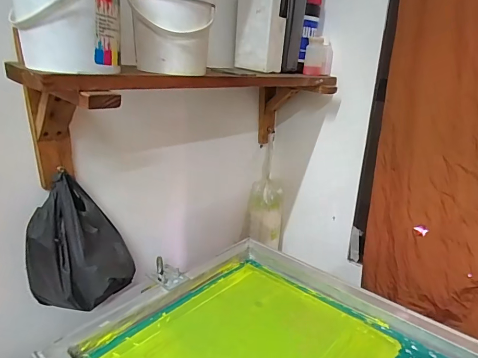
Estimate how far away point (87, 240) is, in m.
0.55
